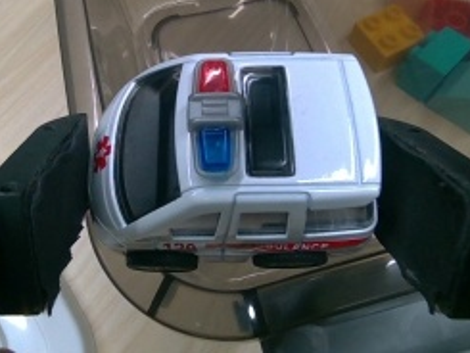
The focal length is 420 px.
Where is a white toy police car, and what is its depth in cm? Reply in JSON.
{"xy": [236, 175], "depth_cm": 7.5}
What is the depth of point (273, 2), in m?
0.302
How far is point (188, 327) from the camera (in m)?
0.096
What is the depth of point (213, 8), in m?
0.302
